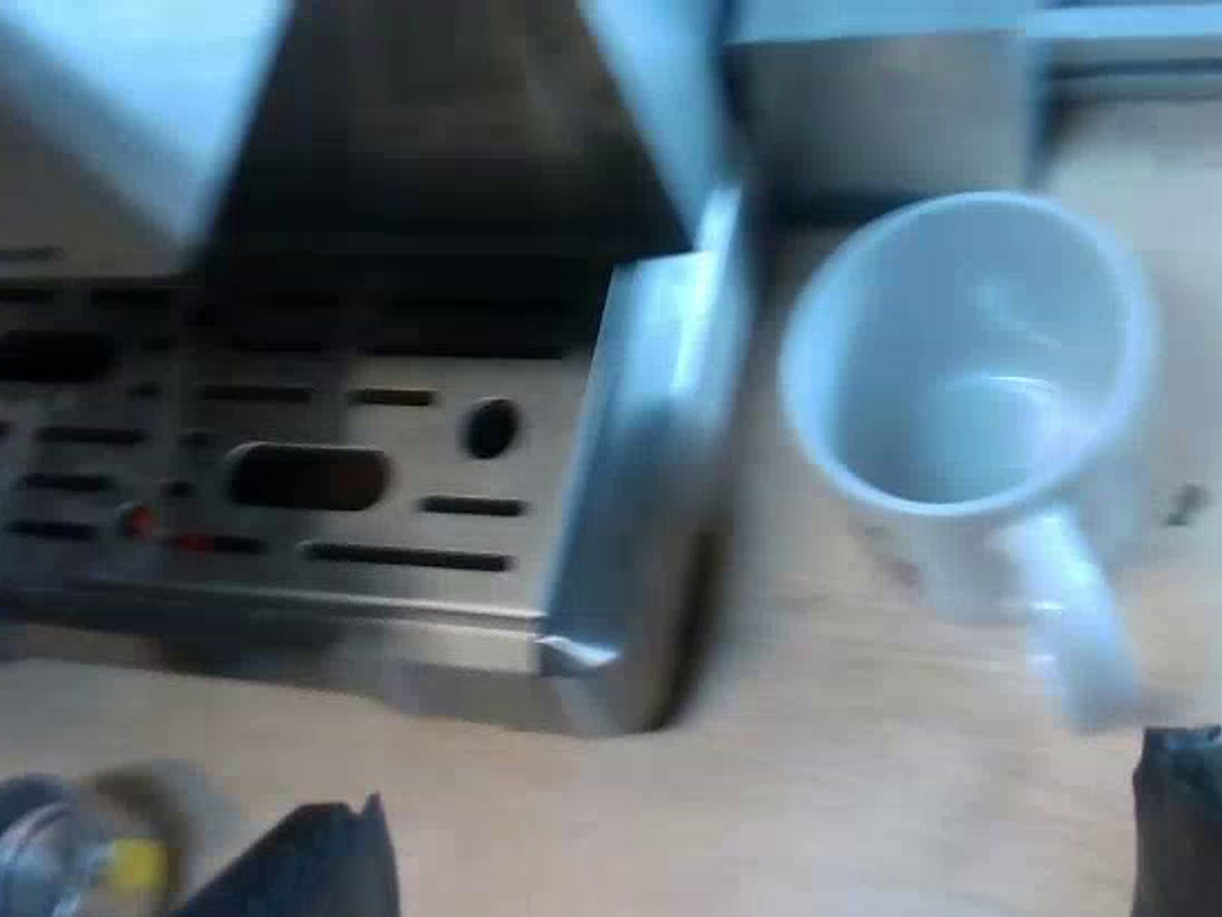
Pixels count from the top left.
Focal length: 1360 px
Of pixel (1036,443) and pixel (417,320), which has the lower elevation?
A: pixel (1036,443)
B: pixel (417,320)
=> A
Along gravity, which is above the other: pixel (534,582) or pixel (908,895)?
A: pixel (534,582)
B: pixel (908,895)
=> A
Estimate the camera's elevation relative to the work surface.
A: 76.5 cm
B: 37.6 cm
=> B
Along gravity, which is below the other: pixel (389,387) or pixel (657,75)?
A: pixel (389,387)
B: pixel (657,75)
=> A
